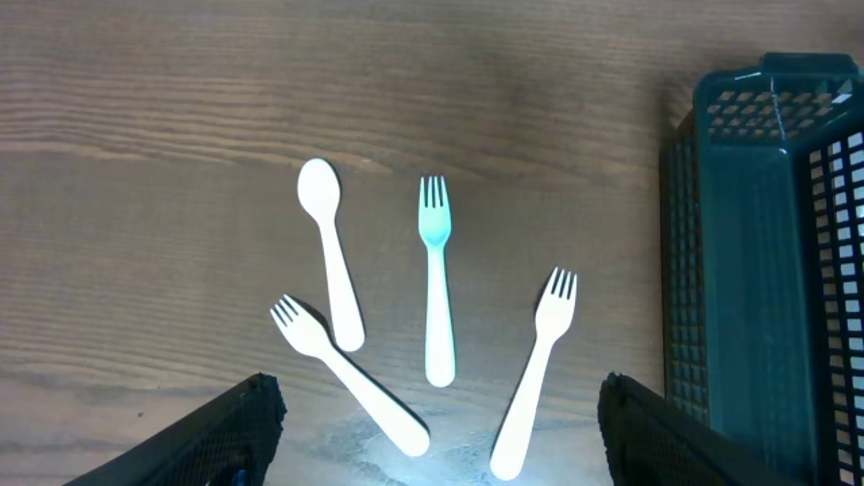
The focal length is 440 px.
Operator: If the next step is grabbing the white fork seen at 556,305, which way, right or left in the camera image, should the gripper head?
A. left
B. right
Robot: B. right
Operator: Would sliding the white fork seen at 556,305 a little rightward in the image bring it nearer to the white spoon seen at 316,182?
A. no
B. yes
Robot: A. no
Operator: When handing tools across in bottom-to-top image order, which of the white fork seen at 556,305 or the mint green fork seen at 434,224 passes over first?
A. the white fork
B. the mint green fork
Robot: A. the white fork
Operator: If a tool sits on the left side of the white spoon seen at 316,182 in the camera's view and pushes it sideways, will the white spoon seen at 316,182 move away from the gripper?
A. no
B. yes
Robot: A. no
